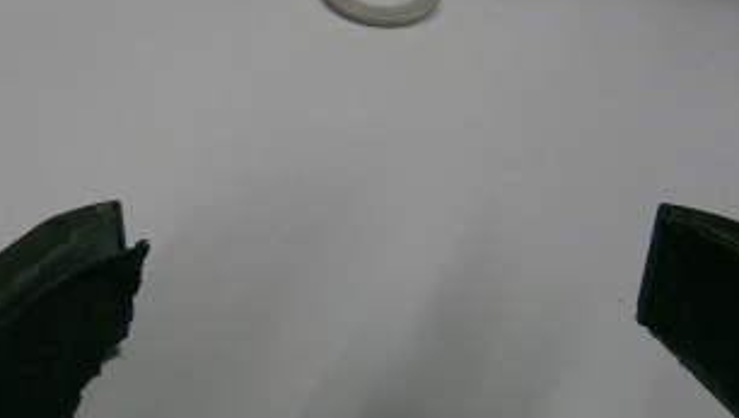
Depth reading at pixel (x=440, y=32) (centimetres)?
Answer: 26.7
Tell me the distance between pixel (x=421, y=177) and pixel (x=322, y=397). Give it in centimetres.
Answer: 9.3
Depth to pixel (x=97, y=124), please. Give it in centimetres.
Answer: 20.9
Please compare pixel (x=571, y=64) and pixel (x=421, y=177) and say which is nearer to the camera.
Answer: pixel (x=421, y=177)
